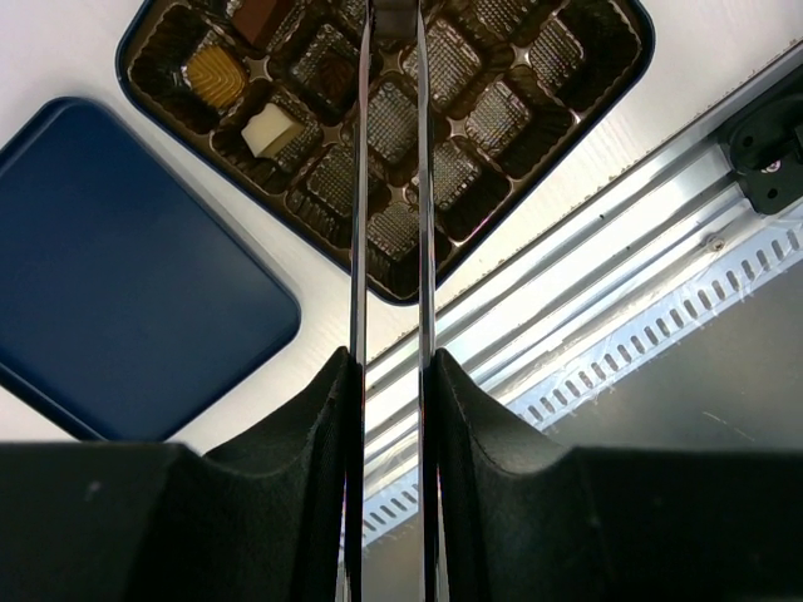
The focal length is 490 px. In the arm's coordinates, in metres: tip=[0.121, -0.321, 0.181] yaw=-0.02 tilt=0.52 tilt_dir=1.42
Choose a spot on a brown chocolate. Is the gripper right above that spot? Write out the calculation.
Brown chocolate: at (257, 19)
Spot straight below the gripper: (374, 241)
Error right in the image ≈ -0.054 m
Error up in the image ≈ 0.114 m
Image right, in the arm's axes = (cos(yaw), sin(yaw)) = (cos(-0.02), sin(-0.02)) = (1.000, -0.020)
Image up, in the arm's axes = (-sin(yaw), cos(yaw)) = (0.020, 1.000)
Move = error right × image right + error up × image up = -0.054 × (1.000, -0.020) + 0.114 × (0.020, 1.000) = (-0.052, 0.115) m
Goal = tip + move = (0.121, -0.321) + (-0.052, 0.115) = (0.069, -0.206) m
Length of the move = √((-0.052)² + 0.115²) = 0.126 m
Lined up (within 0.02 m)? 0.126 ≥ 0.02, so no
